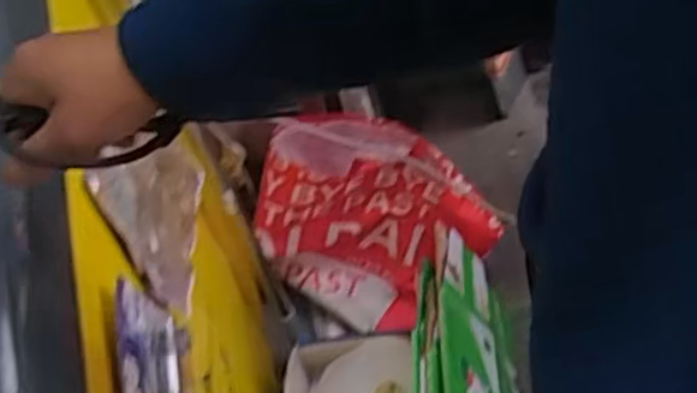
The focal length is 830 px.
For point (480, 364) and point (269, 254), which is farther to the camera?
point (269, 254)

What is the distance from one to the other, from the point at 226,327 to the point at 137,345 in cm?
46.9

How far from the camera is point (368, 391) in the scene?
1.037 metres

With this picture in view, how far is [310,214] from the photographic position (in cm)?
119.5

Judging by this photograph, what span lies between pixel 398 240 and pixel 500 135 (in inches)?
14.51

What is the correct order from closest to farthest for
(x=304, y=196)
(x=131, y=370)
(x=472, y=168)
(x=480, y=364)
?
(x=131, y=370) → (x=480, y=364) → (x=304, y=196) → (x=472, y=168)

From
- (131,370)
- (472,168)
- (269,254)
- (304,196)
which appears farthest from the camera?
(472,168)

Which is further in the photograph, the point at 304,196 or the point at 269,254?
the point at 269,254

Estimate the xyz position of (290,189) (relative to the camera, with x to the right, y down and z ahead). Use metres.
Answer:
(-0.075, -0.009, 1.145)

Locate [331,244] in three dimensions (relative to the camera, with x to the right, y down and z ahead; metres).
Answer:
(-0.022, 0.073, 1.258)

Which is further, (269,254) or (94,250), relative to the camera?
(269,254)

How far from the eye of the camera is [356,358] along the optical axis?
107.1 cm

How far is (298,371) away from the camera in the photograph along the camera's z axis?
1073mm

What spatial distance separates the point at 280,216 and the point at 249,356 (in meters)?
0.200

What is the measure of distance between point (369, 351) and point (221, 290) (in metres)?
0.216

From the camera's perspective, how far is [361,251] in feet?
4.191

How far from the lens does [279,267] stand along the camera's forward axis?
4.250ft

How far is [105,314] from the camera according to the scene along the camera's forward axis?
64.8 centimetres

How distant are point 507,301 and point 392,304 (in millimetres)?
189

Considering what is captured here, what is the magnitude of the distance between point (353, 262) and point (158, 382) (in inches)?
25.29

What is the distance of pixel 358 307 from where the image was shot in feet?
4.269

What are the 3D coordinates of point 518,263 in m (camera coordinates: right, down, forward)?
(0.282, 0.112, 1.337)

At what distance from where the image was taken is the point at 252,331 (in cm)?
115.9
